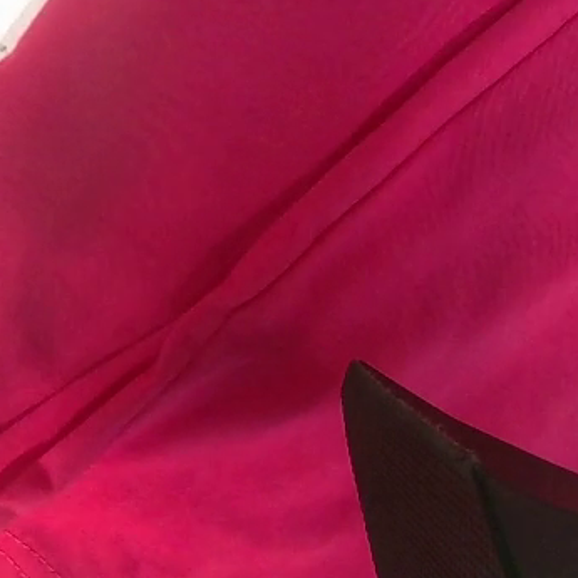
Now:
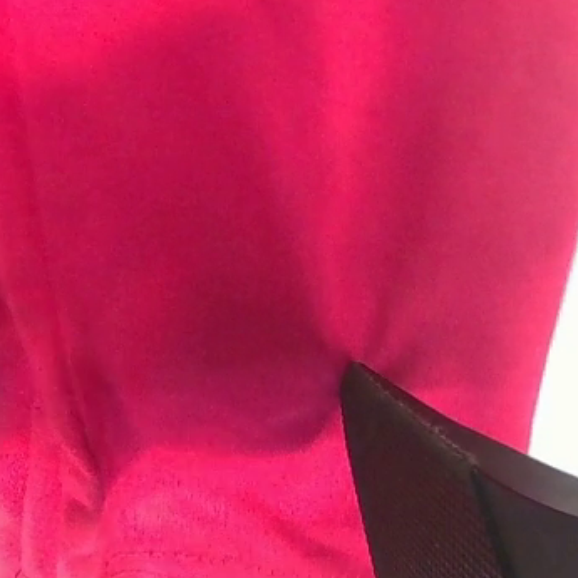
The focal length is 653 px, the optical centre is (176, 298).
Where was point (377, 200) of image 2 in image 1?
out of view
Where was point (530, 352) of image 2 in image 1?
out of view
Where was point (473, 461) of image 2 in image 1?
on the gripper
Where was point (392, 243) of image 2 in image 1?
out of view
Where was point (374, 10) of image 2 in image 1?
out of view
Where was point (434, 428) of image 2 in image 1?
on the gripper
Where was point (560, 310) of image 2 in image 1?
out of view
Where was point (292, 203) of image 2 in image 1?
out of view
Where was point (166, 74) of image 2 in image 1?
out of view
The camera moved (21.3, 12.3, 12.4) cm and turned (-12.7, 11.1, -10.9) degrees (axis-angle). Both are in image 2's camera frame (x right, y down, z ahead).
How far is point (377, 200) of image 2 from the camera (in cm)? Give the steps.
Match in image 1: out of view, so can't triangulate
Estimated depth: about 12.4 cm
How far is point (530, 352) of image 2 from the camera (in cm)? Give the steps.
Match in image 1: out of view, so can't triangulate
Estimated depth: about 14.0 cm
